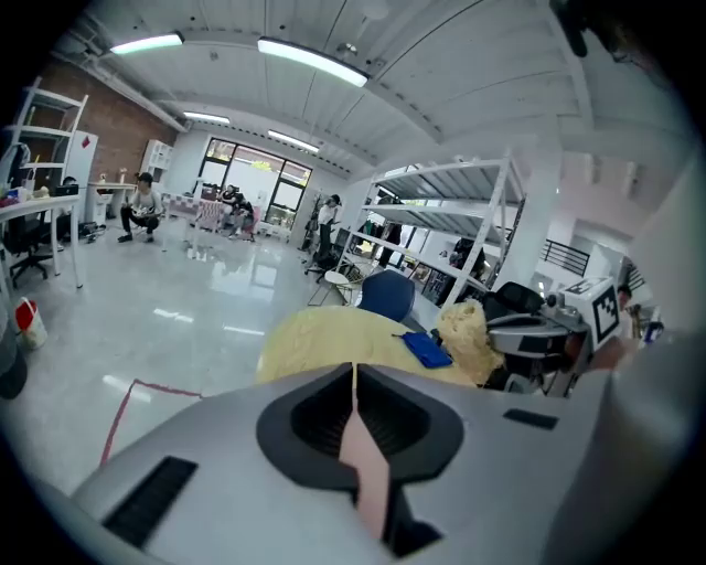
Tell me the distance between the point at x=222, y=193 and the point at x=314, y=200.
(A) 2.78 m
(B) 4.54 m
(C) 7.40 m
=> A
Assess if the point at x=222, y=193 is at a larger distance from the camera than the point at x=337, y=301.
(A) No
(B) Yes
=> B
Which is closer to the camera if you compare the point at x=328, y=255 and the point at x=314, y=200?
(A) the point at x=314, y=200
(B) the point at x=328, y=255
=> B
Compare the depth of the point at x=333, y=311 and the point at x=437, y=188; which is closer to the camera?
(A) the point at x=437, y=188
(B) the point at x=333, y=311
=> B
